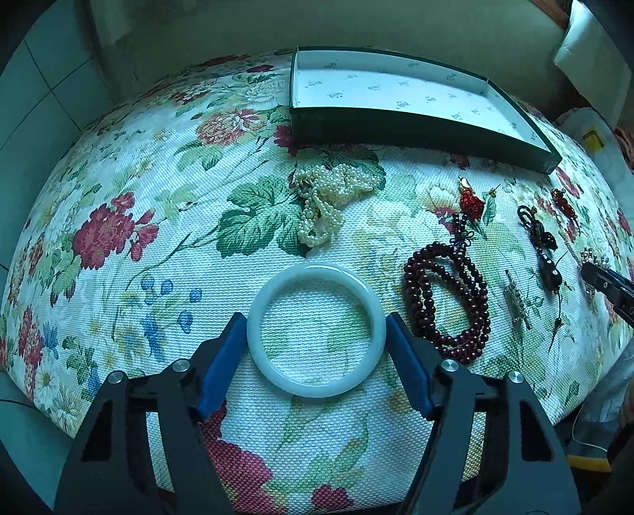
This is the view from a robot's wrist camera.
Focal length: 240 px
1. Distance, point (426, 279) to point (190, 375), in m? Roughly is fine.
approximately 0.12 m
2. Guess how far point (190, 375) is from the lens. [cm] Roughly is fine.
approximately 7 cm
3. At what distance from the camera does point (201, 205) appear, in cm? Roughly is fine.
approximately 16 cm
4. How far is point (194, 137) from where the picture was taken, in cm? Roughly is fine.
approximately 20 cm
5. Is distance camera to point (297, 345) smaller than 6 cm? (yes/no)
no
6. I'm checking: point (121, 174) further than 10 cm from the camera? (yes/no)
yes
